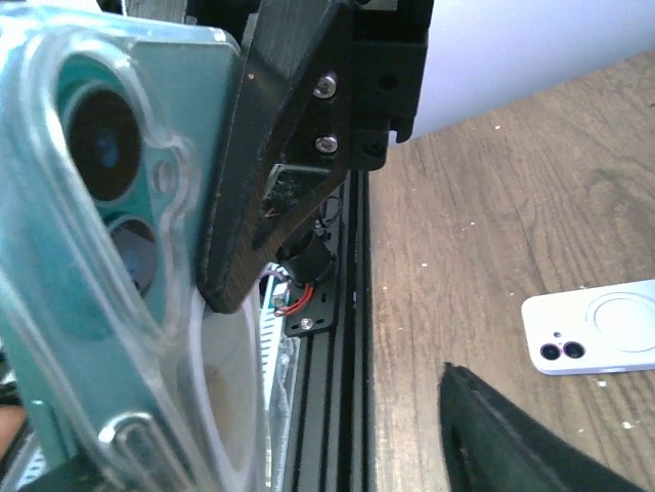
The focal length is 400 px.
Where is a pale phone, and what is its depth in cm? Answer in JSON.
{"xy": [588, 328], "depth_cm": 33.7}
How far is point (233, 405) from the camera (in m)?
0.092
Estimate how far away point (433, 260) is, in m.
0.480
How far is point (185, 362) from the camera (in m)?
0.071
